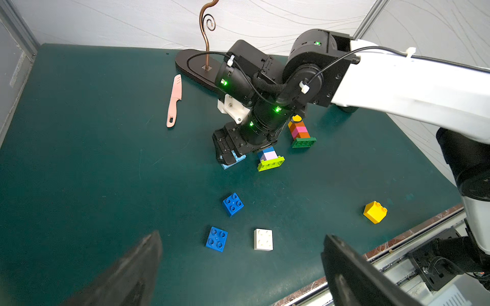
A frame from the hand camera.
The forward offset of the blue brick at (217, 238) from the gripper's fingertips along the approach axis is 146 mm.
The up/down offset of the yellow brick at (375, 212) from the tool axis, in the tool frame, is 218 mm down.
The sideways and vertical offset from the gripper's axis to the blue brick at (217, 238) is 45 mm left and 188 mm down.
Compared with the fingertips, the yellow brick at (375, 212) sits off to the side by 312 mm right.
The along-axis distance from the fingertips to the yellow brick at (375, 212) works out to 233 mm.
